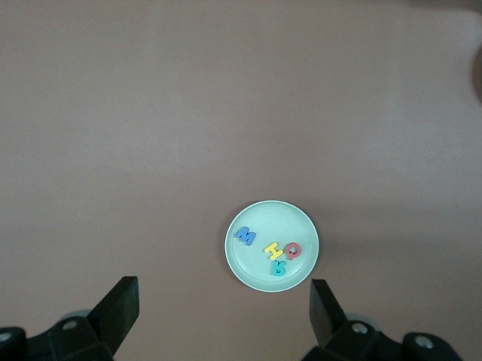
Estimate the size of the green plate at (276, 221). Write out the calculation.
Real span ~ 19.9 cm
Edges: (225, 245), (318, 245)
Span in pixels = 318 - 225 = 93 px
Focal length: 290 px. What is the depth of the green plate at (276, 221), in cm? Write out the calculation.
Depth = focal length * real span / span in pixels = 290 * 19.9 / 93 = 62.1 cm
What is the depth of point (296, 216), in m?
0.63
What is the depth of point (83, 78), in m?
0.63
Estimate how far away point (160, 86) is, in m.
0.63
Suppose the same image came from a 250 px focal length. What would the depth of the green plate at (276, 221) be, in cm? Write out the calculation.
Depth = focal length * real span / span in pixels = 250 * 19.9 / 93 = 53.5 cm
